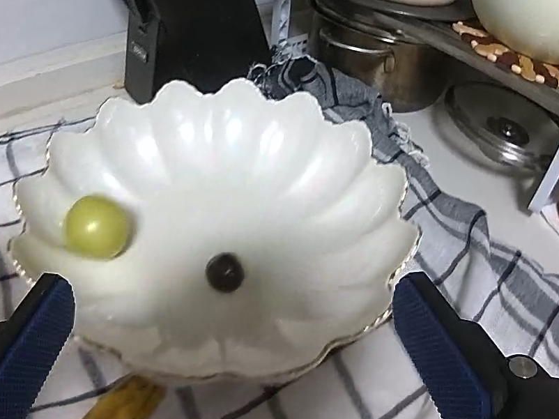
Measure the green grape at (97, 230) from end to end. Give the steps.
Actual span ~ 4.7 cm
Endpoints: (97, 194), (97, 258)
Span in pixels = 258 - 194 = 64 px
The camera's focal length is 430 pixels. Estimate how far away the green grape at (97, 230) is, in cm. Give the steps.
Distance = focal length * actual span / span in pixels = 430 * 4.7 / 64 = 31.6 cm
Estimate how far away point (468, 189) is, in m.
0.402
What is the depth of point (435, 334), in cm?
7.9
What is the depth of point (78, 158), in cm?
34.9
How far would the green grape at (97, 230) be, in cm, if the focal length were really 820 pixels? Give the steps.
Distance = focal length * actual span / span in pixels = 820 * 4.7 / 64 = 60.2 cm
